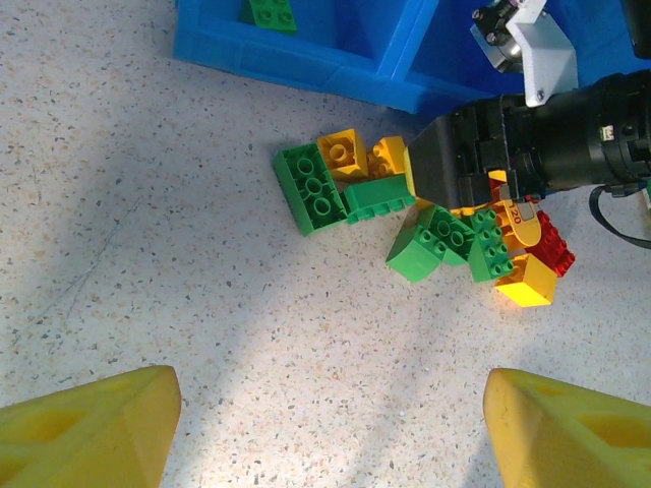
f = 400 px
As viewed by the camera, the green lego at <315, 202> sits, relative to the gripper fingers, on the left.
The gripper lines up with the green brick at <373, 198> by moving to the right.
